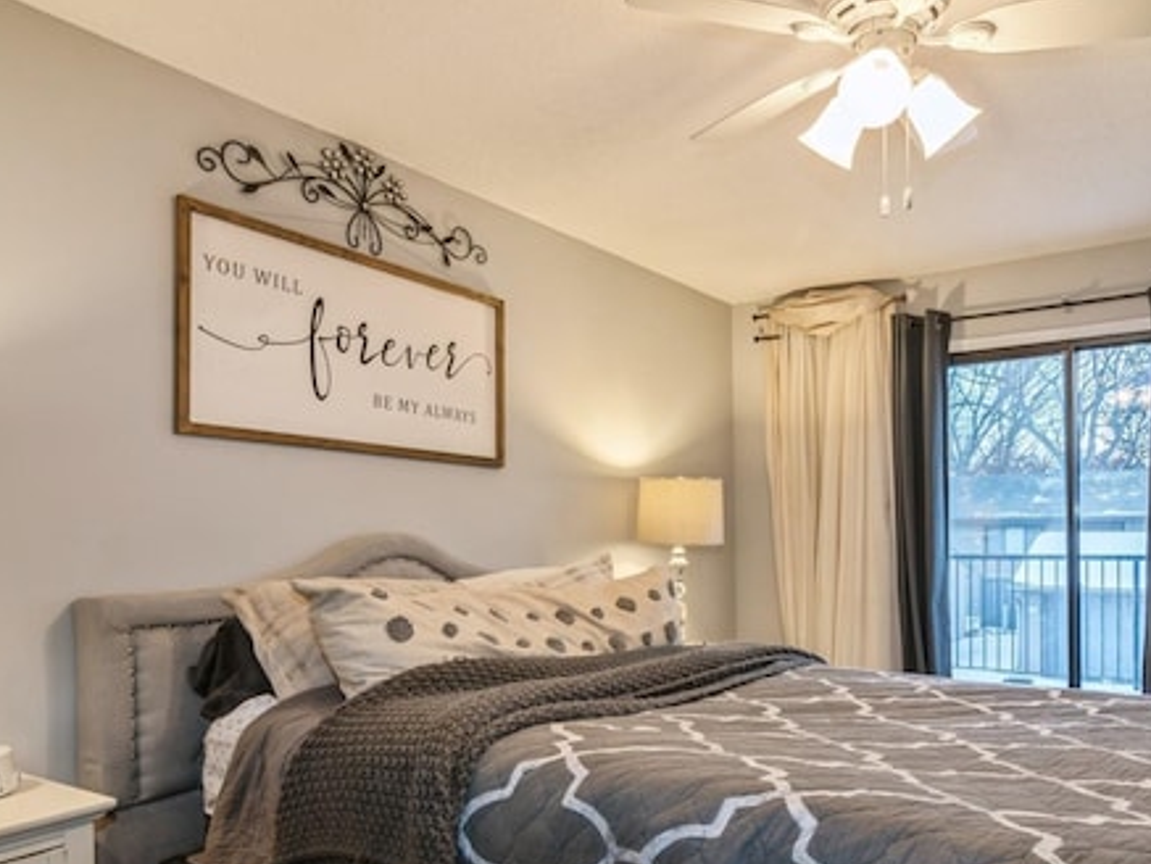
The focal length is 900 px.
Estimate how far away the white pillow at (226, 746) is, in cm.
197.1
